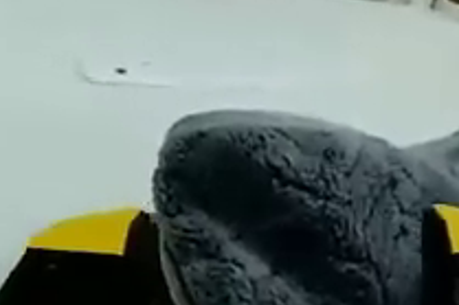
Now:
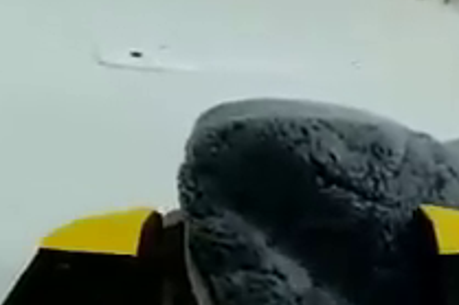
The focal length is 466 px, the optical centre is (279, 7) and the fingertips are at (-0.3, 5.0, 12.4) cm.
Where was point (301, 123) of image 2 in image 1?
[259, 131]
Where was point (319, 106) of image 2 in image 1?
[276, 115]
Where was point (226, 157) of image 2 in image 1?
[192, 162]
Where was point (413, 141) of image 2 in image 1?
[368, 145]
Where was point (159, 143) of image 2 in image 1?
[138, 149]
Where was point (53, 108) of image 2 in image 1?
[42, 119]
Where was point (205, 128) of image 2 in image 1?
[174, 137]
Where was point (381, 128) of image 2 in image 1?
[334, 134]
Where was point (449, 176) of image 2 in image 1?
[402, 176]
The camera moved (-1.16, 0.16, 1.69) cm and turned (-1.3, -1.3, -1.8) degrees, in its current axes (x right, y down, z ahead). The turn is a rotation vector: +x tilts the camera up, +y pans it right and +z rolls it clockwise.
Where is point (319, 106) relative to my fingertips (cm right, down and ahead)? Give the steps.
Same point in image 1: (276, 115)
Lens distortion: small
Corrected for the turn = (276, 115) rotated by (1.3, 1.3, 1.8) degrees = (283, 104)
Parallax in x = 283 - 319 = -36 px
Pixels from centre = 283 - 279 = 4 px
Depth = (focal length · move right - pixels from centre · move ahead) / parallax = (466 · (-1.16) - 4 · 1.69) / (-36) = (-540.56 - 6.76) / (-36) = -547.32 / (-36) = 15.2 cm
Right of the camera = (x - centre x) · depth / focal length = (319 - 279) · 15.2 / 466 = 1.3 cm
Down from the camera = (y - centre y) · depth / focal length = (106 - 7) · 15.2 / 466 = 3.2 cm
Offset = (right, down, depth) - fingertips = (1.3, 3.2, 15.2) - (-0.3, 5.0, 12.4) = (1.6, -1.8, 2.8) cm
Would closing now pinch that exact spot? no
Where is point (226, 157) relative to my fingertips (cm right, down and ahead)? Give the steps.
Same point in image 1: (192, 162)
Lens distortion: too large to triangulate
Depth ≈ 12.4 cm
Right of the camera = (x - centre x) · depth / focal length = (226 - 279) · 12.4 / 466 = -1.4 cm
Down from the camera = (y - centre y) · depth / focal length = (157 - 7) · 12.4 / 466 = 4.0 cm
Offset = (right, down, depth) - fingertips = (-1.4, 4.0, 12.4) - (-0.3, 5.0, 12.4) = (-1.1, -1.0, 0.0) cm
Would closing now pinch that exact spot? yes
